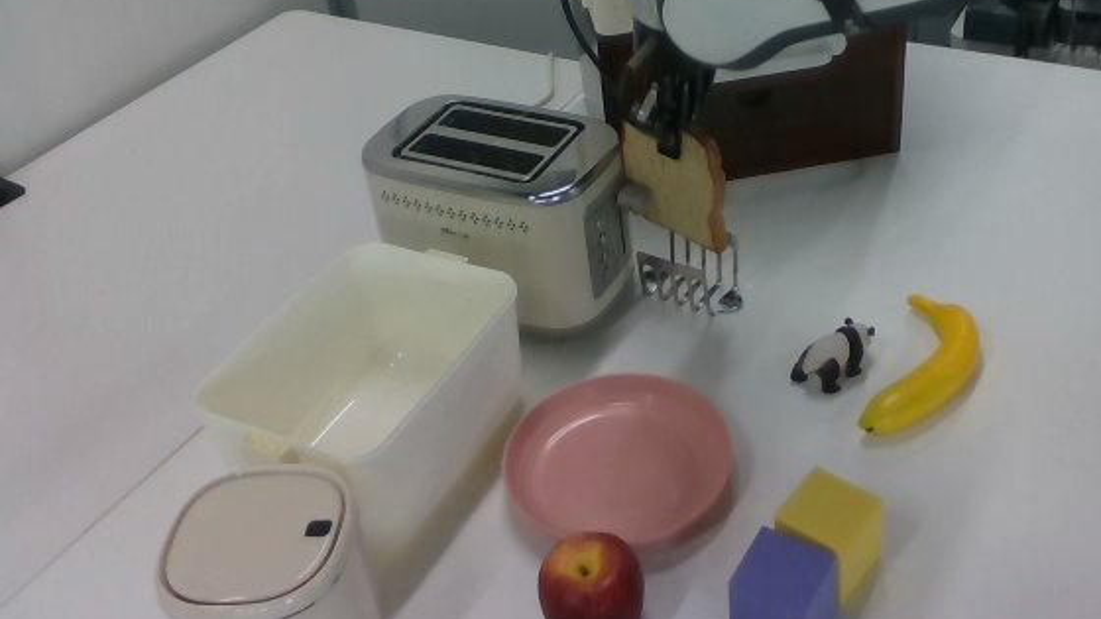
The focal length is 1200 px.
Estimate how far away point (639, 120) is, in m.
1.03
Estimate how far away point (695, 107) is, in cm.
109.8
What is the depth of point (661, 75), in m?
1.02
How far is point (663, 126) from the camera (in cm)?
104.6
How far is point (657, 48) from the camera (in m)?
1.00
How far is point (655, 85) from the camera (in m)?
1.03
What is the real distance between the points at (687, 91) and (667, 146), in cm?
8.7
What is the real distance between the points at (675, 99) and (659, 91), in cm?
2.5
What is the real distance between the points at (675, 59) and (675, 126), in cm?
10.0
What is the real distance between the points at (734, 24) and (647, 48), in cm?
21.3
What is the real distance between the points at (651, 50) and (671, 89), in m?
0.05
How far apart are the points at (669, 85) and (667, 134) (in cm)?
5.7
